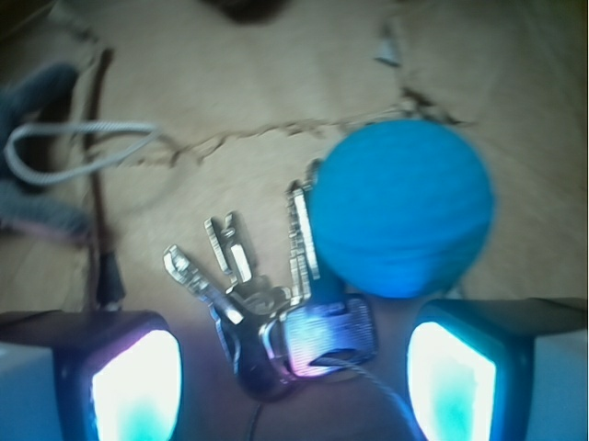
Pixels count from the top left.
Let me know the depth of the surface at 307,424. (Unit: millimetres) 78 mm, roughly.
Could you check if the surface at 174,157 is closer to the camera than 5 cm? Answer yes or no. no
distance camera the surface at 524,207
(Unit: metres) 0.087 m, roughly.
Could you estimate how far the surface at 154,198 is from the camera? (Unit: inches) 3.5 in.
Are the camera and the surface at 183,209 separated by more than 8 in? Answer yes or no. no
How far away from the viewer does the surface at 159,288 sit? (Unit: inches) The camera is 3.3 in from the surface at 159,288.
